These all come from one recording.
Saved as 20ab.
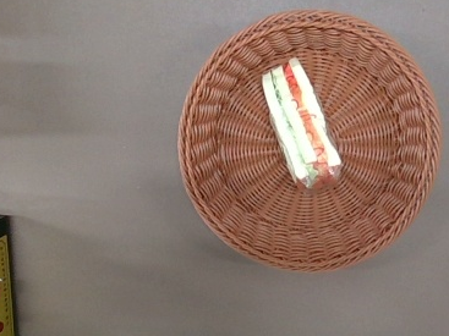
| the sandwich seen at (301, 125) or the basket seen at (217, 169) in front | The sandwich. |
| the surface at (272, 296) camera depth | 620mm. |
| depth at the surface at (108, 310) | 659mm. |
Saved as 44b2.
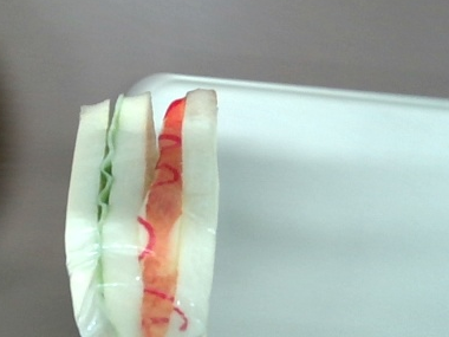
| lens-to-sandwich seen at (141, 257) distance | 118mm. |
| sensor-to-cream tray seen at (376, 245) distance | 387mm. |
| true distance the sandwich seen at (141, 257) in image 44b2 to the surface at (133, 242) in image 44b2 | 4mm. |
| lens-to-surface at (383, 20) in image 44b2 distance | 351mm. |
